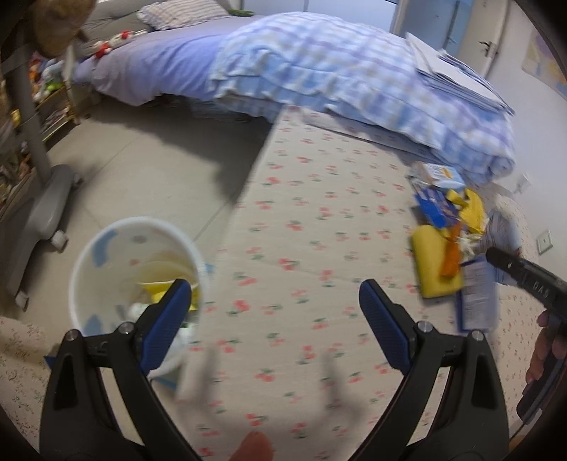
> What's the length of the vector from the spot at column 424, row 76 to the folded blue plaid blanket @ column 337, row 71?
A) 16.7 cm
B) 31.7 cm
A
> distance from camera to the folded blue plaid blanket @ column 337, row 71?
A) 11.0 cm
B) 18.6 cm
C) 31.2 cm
C
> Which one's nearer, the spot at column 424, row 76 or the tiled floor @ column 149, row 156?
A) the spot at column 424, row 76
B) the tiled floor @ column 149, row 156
A
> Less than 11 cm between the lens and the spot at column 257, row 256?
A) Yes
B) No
B
